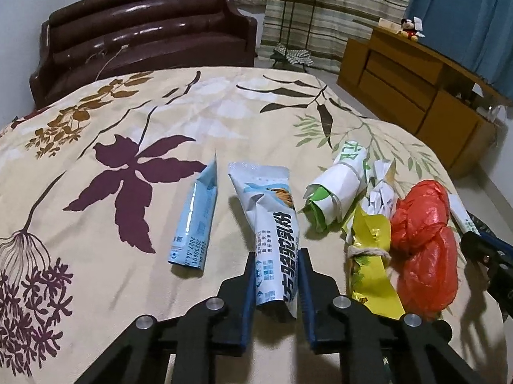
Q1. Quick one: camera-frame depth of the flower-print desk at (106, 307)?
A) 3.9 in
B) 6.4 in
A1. A) 3.9 in

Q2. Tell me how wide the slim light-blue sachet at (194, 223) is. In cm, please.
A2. 2.0 cm

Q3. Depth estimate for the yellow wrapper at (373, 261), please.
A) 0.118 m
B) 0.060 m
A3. A) 0.118 m

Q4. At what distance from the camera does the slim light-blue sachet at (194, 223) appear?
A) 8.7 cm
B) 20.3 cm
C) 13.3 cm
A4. C) 13.3 cm

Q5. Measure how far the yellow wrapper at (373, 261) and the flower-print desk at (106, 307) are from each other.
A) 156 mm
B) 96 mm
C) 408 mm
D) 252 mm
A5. A) 156 mm

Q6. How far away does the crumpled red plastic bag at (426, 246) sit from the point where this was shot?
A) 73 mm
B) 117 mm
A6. B) 117 mm

